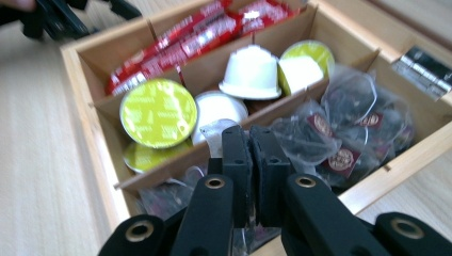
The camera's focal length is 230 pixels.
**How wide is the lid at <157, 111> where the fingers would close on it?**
53 mm

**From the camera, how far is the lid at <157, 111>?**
166 mm

